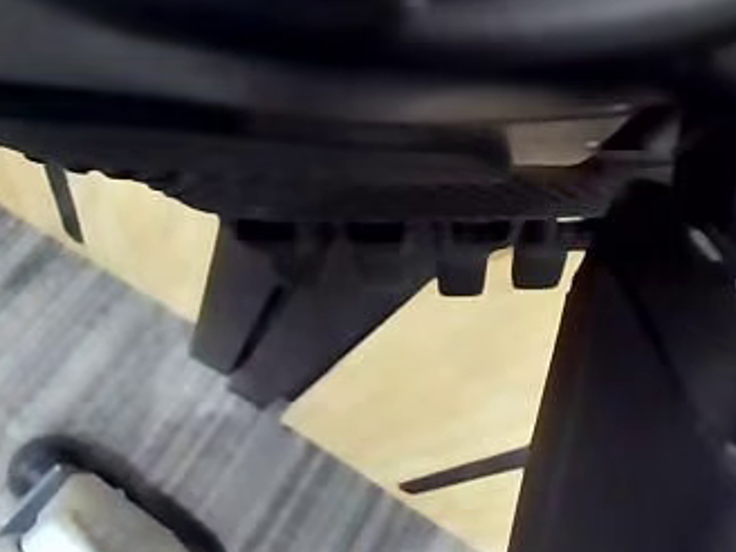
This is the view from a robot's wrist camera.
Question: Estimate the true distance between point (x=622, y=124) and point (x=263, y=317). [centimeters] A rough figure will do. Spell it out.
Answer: Nine centimetres

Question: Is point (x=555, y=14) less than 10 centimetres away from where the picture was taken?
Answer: Yep

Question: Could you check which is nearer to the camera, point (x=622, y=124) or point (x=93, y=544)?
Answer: Point (x=622, y=124)

